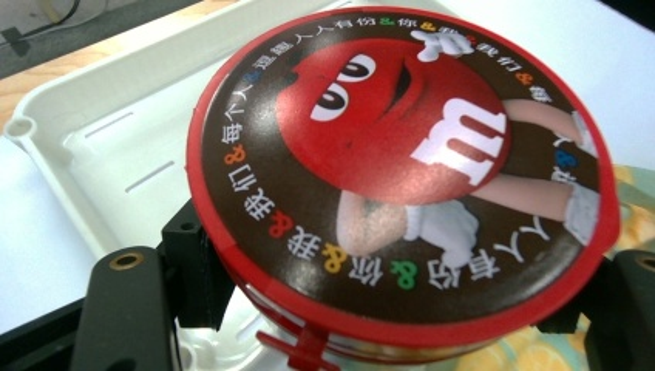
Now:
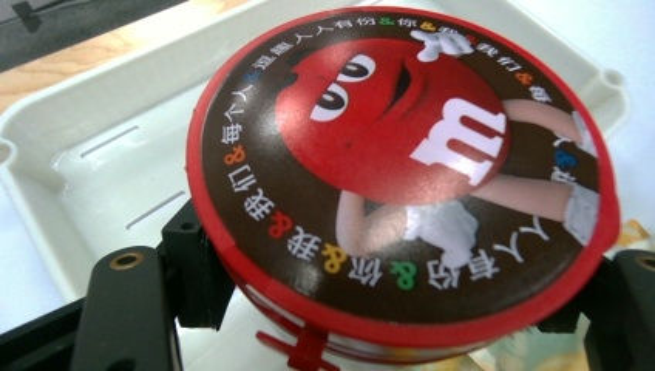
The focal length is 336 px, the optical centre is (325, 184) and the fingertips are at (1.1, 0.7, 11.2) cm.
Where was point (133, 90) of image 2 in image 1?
[129, 81]
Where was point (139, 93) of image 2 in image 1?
[134, 84]
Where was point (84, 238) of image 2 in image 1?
[91, 200]
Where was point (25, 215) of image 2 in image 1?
[49, 177]
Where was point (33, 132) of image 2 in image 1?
[46, 114]
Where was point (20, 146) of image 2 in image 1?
[38, 122]
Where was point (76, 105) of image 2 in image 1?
[81, 94]
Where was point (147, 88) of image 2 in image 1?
[140, 80]
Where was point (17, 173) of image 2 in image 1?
[37, 144]
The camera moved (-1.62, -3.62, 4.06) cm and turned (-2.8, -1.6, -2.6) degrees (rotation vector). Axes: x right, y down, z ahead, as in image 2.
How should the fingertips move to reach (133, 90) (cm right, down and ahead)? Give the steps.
In image 1: (129, 81)
Lens distortion: small
Without the rotation = (129, 81) rotated by (2.8, 1.6, 2.6) degrees = (143, 56)
Parallax in y = 56 - 90 = -34 px
Pixels from centre = 56 - 184 = -128 px
Depth = (focal length * move down - pixels from centre * move ahead) / parallax = (336 * (-3.62) - (-128) * 4.06) / (-34) = (-1216.32 - (-519.68)) / (-34) = -696.64 / (-34) = 20.5 cm
Right of the camera ≈ -11.8 cm
Down from the camera ≈ -5.9 cm
Offset = (right, down, depth) - fingertips = (-11.8, -5.9, 20.5) - (1.1, 0.7, 11.2) = (-12.9, -6.6, 9.3) cm
Between the fingers? no
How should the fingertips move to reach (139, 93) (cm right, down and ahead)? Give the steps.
In image 1: (134, 84)
Lens distortion: small
Without the rotation = (134, 84) rotated by (2.8, 1.6, 2.6) degrees = (148, 59)
Parallax in y = 59 - 93 = -34 px
Pixels from centre = 59 - 184 = -125 px
Depth = (focal length * move down - pixels from centre * move ahead) / parallax = (336 * (-3.62) - (-125) * 4.06) / (-34) = (-1216.32 - (-507.5)) / (-34) = -708.82 / (-34) = 20.8 cm
Right of the camera ≈ -11.7 cm
Down from the camera ≈ -5.7 cm
Offset = (right, down, depth) - fingertips = (-11.7, -5.7, 20.8) - (1.1, 0.7, 11.2) = (-12.8, -6.4, 9.6) cm
Between the fingers? no
